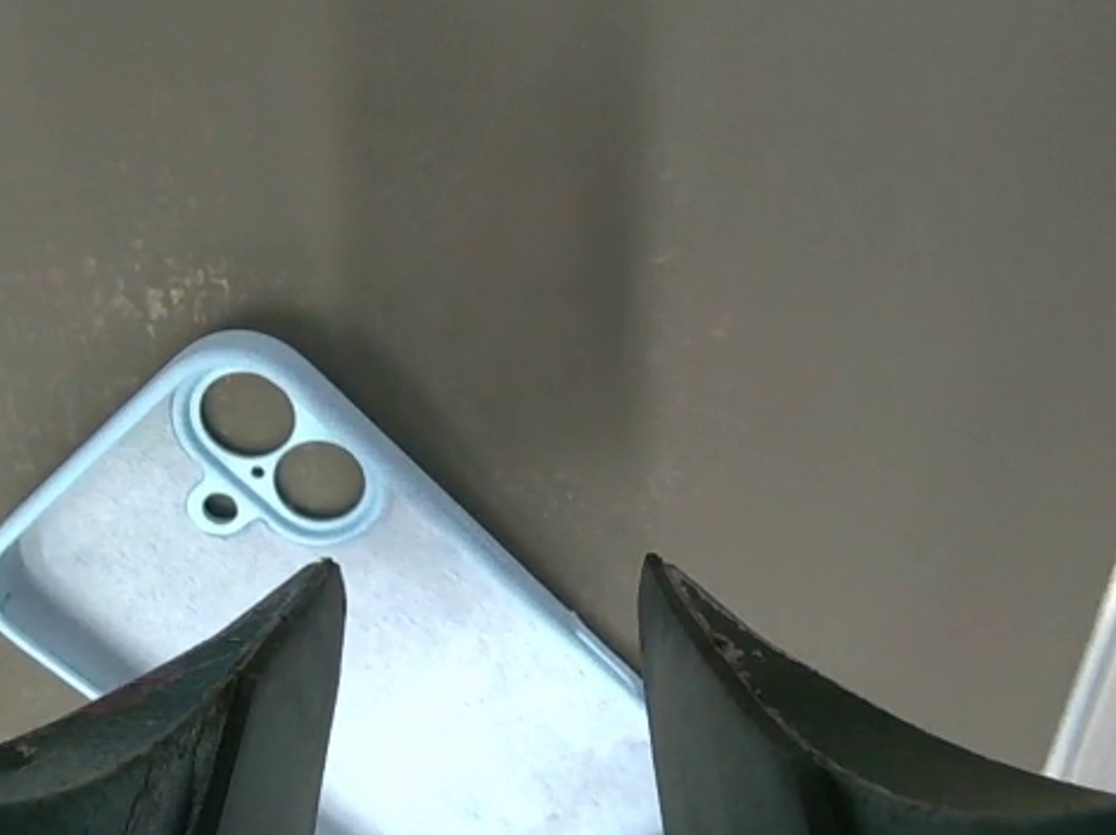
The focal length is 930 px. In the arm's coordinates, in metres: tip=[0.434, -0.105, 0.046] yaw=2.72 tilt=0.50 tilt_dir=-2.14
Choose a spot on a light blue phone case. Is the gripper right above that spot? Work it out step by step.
Light blue phone case: at (485, 800)
Where the gripper would land: (481, 508)
Error right in the picture ≈ 0.002 m
Error up in the picture ≈ -0.073 m
Picture right, in the arm's axes = (cos(yaw), sin(yaw)) = (cos(2.72), sin(2.72)) = (-0.912, 0.409)
Picture up, in the arm's axes = (-sin(yaw), cos(yaw)) = (-0.409, -0.912)
Move = error right × picture right + error up × picture up = 0.002 × (-0.912, 0.409) + (-0.073) × (-0.409, -0.912) = (0.028, 0.067) m
New position = tip + move = (0.434, -0.105) + (0.028, 0.067) = (0.462, -0.038) m
Distance to move = √(0.028² + 0.067²) = 0.073 m
Lined up (within 0.02 m)? 0.073 ≥ 0.02, so no
